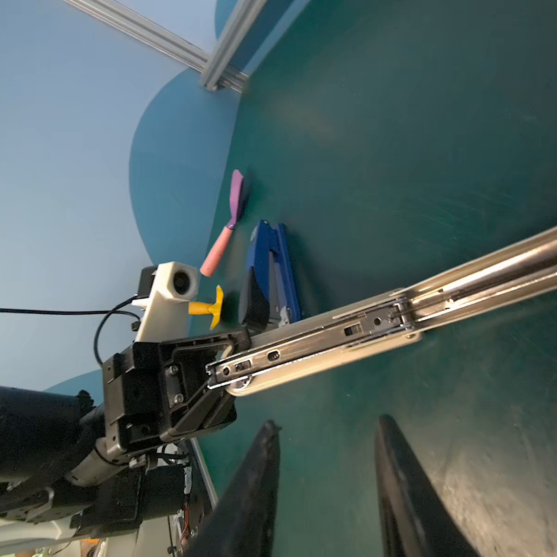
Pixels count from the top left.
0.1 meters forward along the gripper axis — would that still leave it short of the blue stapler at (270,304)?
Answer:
Yes
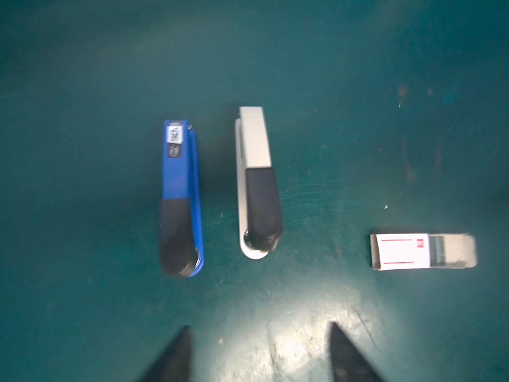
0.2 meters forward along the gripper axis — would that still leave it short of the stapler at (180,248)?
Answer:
No
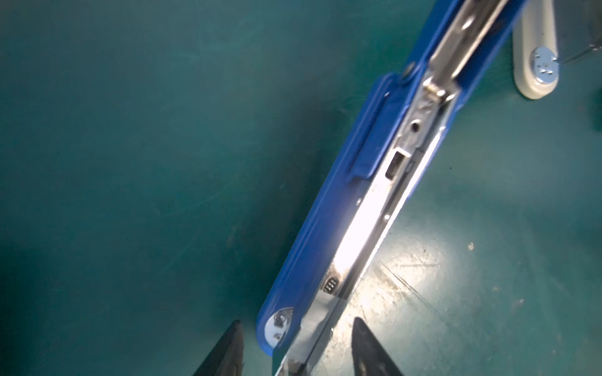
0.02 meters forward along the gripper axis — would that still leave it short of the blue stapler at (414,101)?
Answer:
Yes
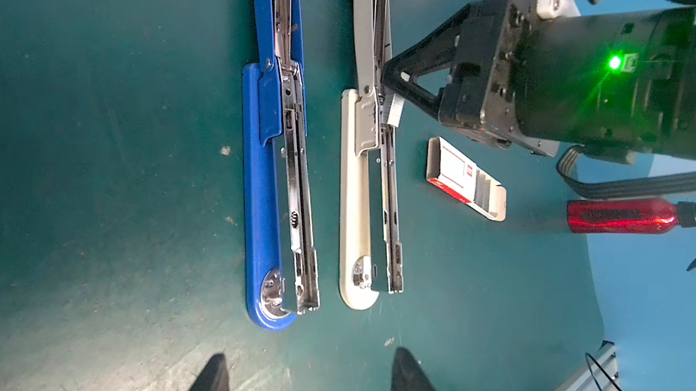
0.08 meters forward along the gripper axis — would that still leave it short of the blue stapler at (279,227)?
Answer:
Yes
